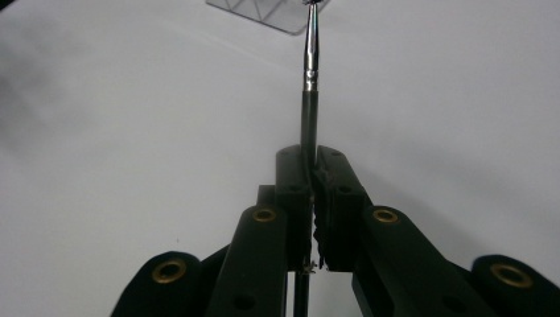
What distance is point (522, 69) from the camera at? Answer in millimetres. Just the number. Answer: 202
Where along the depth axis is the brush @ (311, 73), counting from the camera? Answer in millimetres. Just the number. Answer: 83
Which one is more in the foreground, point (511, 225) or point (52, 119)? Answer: point (511, 225)
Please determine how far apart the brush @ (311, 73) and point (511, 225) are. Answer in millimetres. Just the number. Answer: 160
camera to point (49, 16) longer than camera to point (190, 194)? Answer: yes
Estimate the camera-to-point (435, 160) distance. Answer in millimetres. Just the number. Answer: 187
